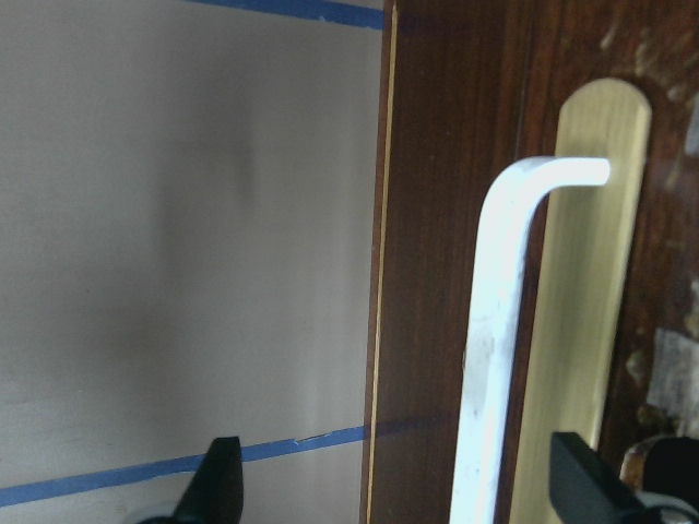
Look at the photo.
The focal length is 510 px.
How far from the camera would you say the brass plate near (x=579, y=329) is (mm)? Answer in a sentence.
The photo places the brass plate near (x=579, y=329) at a depth of 156 mm.
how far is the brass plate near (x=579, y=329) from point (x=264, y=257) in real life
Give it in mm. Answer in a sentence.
The real-world distance between point (x=264, y=257) and the brass plate near (x=579, y=329) is approximately 171 mm.
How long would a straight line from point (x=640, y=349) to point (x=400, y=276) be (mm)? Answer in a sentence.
Point (x=400, y=276) lies at a distance from point (x=640, y=349) of about 149 mm.
